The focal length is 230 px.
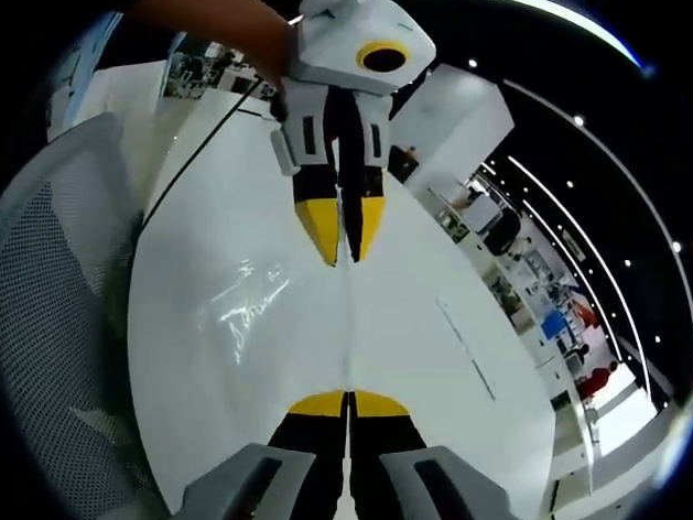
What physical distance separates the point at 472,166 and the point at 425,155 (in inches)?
29.00

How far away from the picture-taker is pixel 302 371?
0.230 m

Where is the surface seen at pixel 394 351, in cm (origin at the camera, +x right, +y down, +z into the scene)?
(7.4, 14.0, 33.2)

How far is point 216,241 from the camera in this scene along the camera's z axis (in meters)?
0.284

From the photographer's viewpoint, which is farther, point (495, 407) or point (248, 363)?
point (495, 407)

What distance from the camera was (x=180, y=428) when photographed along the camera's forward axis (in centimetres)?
11.8

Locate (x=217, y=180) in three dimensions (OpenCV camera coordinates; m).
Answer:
(-0.244, -0.156, 0.378)

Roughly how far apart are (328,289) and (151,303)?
0.247 metres

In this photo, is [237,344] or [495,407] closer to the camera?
[237,344]

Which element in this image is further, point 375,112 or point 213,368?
point 213,368

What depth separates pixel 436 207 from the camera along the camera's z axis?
9.653 feet

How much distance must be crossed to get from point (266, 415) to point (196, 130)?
678 millimetres

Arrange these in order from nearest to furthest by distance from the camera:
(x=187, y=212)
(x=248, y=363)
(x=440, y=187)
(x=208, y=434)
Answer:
(x=208, y=434), (x=248, y=363), (x=187, y=212), (x=440, y=187)

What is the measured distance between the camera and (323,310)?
313 millimetres

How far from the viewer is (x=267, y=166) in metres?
0.525

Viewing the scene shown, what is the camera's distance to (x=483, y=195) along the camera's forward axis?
2.323m

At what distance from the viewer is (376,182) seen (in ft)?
0.562

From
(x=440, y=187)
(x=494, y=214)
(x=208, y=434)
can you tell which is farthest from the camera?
(x=440, y=187)

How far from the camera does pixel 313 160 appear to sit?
0.477 feet

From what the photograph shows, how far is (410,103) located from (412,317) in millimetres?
3337

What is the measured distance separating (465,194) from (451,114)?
1.063 meters

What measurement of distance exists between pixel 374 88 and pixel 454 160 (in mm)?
2983

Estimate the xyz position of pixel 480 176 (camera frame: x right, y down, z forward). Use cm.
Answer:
(351.9, -225.8, 515.0)
